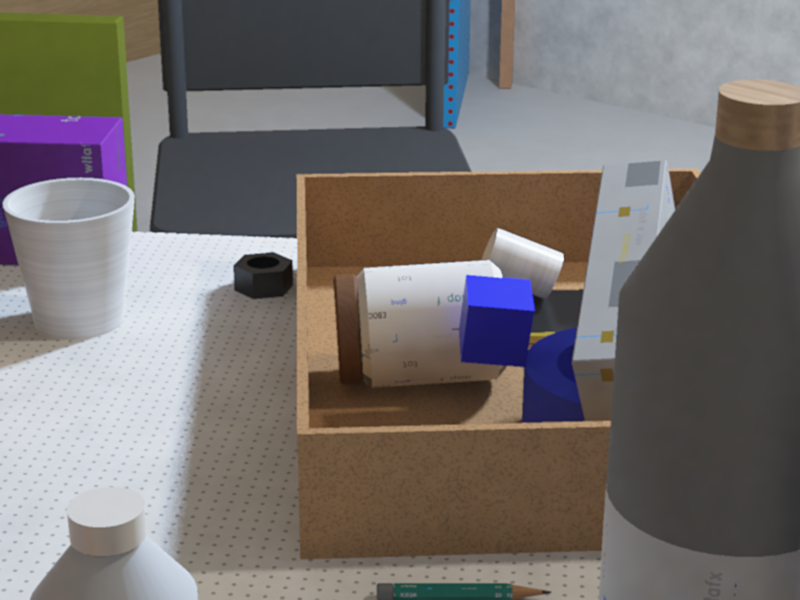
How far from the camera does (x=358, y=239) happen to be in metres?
1.186

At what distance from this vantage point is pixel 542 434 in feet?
2.663

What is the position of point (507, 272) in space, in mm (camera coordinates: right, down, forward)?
(75, -19, 1100)

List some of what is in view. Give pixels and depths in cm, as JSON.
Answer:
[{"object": "pencil", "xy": [454, 591], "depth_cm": 79.5}, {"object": "jar", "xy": [405, 325], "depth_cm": 96.6}]

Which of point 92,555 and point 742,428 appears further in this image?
point 92,555

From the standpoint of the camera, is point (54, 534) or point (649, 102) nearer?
point (54, 534)

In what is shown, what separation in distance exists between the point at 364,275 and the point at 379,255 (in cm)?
20.8

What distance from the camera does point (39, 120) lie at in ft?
3.966

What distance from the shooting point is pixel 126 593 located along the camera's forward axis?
60.8cm

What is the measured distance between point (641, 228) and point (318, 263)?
1.122 feet

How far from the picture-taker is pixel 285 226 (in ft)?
6.557

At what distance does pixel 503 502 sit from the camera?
32.54 inches

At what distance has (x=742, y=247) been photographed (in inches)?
20.80

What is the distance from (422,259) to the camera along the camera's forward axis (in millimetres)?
1196

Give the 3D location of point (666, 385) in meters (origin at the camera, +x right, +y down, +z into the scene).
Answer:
(0.091, 0.029, 0.543)

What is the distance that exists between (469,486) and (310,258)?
40.3 cm

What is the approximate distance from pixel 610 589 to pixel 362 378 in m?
0.410

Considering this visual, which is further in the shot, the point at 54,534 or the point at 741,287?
the point at 54,534
